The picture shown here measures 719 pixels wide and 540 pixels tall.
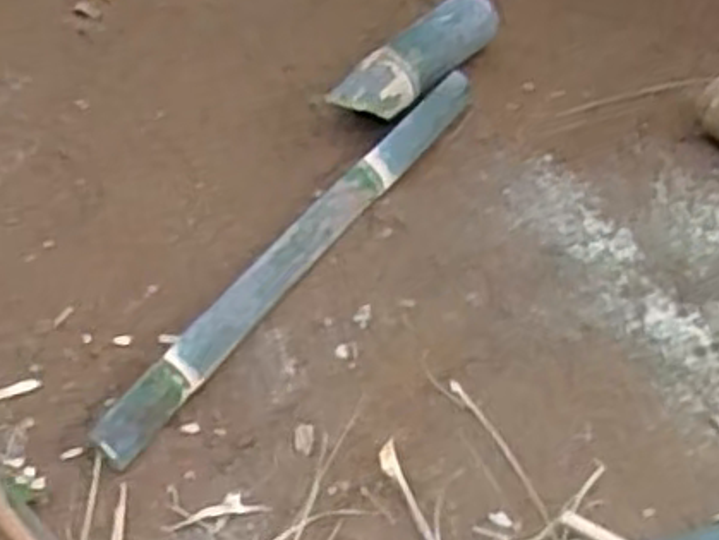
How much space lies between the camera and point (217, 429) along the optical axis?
920 mm

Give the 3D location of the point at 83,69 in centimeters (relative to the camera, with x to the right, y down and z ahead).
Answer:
(-36.2, -26.3, 141.6)

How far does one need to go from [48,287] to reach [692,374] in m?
0.61

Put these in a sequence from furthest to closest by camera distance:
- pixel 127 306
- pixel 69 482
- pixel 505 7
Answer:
pixel 505 7, pixel 127 306, pixel 69 482

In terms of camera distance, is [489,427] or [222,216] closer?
[489,427]

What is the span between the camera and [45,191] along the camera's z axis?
121.5 cm

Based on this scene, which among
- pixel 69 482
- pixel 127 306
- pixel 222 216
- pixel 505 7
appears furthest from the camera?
pixel 505 7

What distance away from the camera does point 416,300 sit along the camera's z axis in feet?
3.45

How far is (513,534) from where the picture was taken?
835 mm

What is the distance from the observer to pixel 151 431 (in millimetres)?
908

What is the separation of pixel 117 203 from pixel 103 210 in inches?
0.76

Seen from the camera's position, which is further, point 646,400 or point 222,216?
point 222,216

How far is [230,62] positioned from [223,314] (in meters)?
0.54

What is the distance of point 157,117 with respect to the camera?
134.3 centimetres

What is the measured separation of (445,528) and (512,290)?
0.959ft

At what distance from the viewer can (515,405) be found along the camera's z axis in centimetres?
94.5

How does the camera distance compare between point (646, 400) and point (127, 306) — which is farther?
point (127, 306)

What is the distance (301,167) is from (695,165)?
42.9cm

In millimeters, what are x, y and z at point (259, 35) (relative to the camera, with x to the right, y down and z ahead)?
(-136, -320, 1487)

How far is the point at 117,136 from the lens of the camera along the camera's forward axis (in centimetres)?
130.6

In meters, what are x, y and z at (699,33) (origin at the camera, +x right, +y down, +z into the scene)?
(0.445, -0.311, 1.485)

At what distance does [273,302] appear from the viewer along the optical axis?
3.411ft

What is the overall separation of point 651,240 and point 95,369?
0.56 meters
